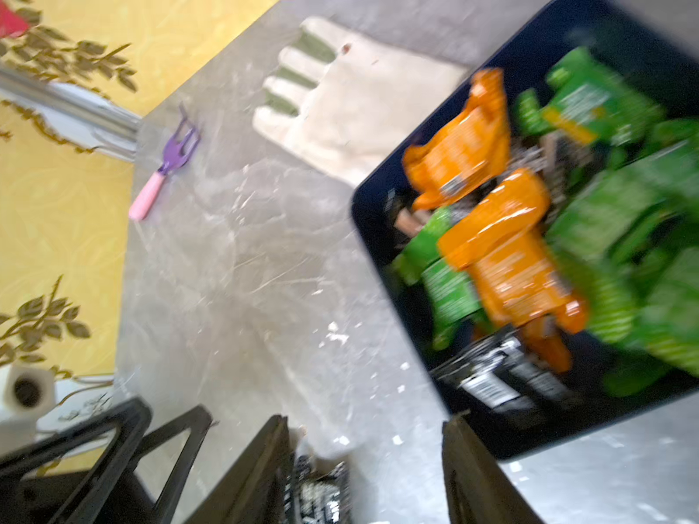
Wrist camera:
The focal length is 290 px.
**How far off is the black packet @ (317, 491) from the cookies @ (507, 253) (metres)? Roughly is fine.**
Estimated: 0.24 metres.

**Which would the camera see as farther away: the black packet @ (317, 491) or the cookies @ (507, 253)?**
Looks like the black packet.

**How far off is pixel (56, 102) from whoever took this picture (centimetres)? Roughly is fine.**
Estimated at 58 centimetres.

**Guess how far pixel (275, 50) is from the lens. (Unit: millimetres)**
Depth: 411 millimetres.

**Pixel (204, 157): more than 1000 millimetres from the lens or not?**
nope

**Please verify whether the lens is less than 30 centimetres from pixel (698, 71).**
yep

